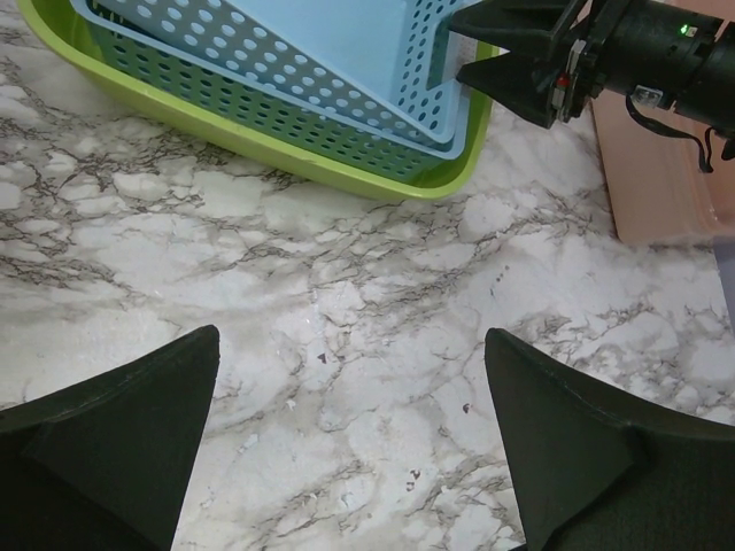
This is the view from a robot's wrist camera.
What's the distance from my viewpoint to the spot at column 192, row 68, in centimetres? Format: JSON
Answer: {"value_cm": 31.3}
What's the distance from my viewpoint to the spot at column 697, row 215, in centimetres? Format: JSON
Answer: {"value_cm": 44.7}
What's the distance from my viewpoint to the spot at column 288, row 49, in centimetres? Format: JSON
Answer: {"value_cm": 28.8}
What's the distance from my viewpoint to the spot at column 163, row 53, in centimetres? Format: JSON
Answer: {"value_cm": 30.7}
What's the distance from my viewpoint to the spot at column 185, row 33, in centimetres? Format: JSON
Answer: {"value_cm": 29.0}
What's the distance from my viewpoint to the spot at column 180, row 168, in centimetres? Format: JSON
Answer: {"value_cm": 37.2}
